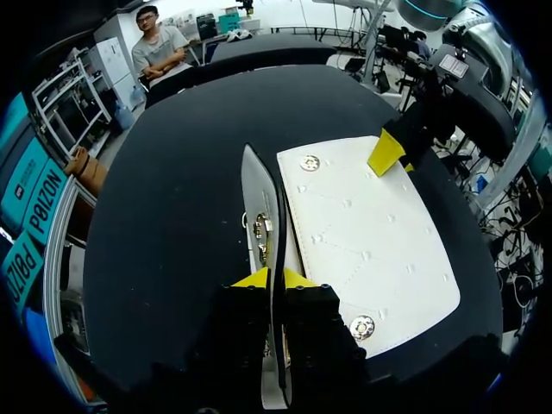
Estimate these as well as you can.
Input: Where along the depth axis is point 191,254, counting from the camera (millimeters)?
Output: 189
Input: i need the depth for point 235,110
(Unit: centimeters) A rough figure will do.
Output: 34
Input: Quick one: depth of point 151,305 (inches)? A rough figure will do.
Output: 6
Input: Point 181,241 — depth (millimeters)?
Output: 199
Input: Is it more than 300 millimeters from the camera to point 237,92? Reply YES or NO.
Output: YES.
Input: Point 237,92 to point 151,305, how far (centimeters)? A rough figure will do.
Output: 48
